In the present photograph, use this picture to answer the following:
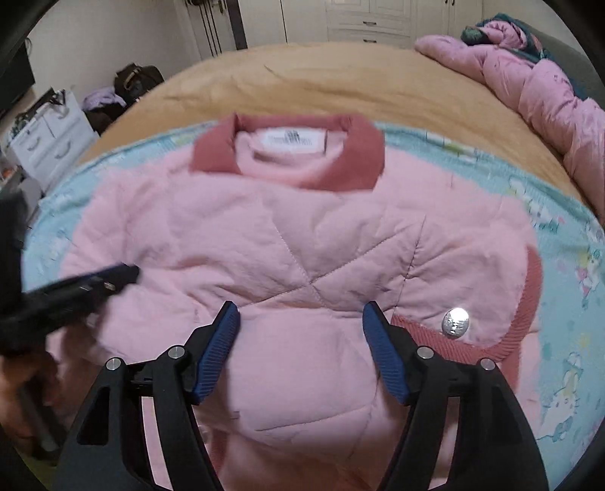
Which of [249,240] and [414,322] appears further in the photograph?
[249,240]

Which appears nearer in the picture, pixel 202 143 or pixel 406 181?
pixel 406 181

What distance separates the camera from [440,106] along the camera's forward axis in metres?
0.373

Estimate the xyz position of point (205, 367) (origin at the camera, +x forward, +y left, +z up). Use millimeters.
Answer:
(70, 34, -42)

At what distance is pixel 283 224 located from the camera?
127mm

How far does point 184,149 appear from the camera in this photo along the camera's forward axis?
26.6 cm

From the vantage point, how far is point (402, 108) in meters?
0.348

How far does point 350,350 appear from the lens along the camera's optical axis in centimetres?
9.8

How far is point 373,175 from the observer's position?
0.207m

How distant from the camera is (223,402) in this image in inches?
3.32

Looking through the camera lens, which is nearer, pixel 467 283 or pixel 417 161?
pixel 467 283

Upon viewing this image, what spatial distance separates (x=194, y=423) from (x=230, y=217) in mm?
115

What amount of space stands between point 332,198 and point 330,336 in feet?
0.261

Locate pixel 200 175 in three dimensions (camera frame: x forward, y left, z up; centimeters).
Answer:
(17.9, 8.5, 6.3)

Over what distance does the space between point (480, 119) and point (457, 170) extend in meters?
0.309

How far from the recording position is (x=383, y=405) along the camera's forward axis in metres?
0.082

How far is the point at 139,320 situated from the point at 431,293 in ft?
0.535
